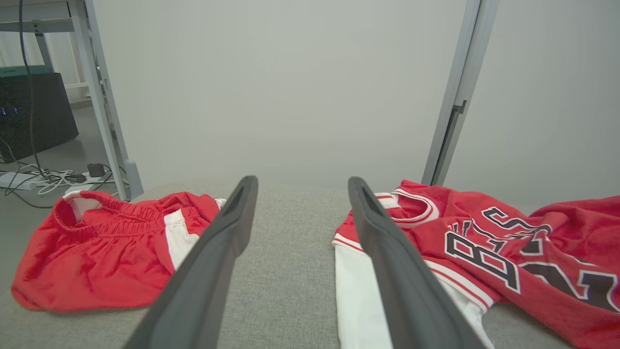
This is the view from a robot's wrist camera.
Prompt: What's the straight distance from the jersey @ 484,242 over to the spot at 452,211 (centimeters)? (Use "not visible" if it's out of view.)
Response: Close to 5.9 cm.

Prompt: Give an estimate of the distance between the spot at 528,243 and the spot at 132,162. Report lengths in centimeters.
Response: Roughly 101.7 cm.

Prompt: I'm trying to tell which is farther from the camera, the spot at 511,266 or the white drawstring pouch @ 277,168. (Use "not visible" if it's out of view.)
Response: not visible

Prompt: Say the depth of the spot at 344,40. Report lengths in centimeters.
Response: The spot at 344,40 sits about 58.1 cm away.

